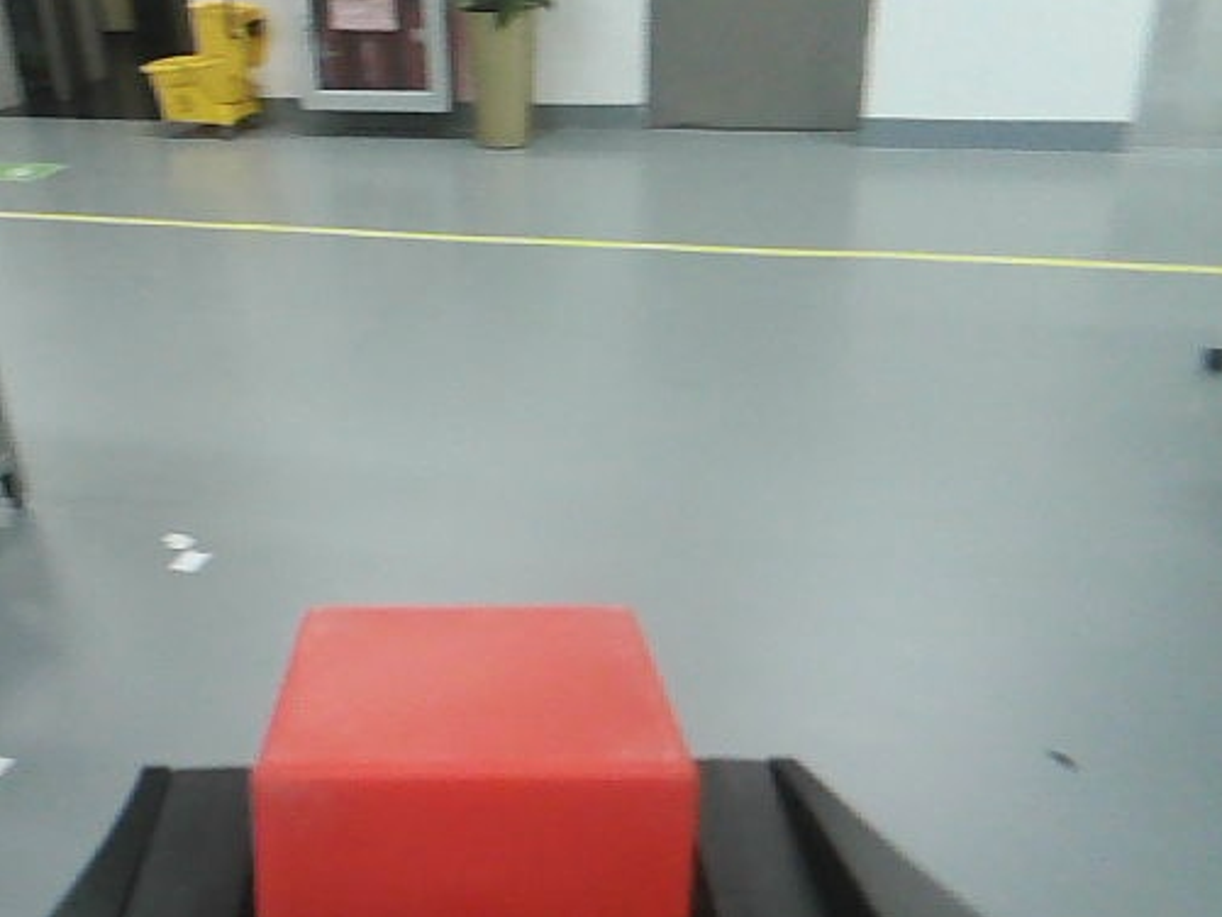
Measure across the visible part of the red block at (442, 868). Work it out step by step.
True span ≈ 3.4 cm
Opposite edges: (257, 868), (691, 868)
Apparent span = 691 − 257 = 434 px
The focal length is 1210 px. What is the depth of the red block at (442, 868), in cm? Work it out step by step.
Depth = focal length × true span ÷ apparent span = 1210 × 3.4 ÷ 434 = 9.5 cm
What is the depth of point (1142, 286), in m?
3.001
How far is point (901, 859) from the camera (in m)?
0.097
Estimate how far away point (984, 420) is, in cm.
240.0
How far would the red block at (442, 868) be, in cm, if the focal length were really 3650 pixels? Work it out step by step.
Depth = focal length × true span ÷ apparent span = 3650 × 3.4 ÷ 434 = 28.6 cm
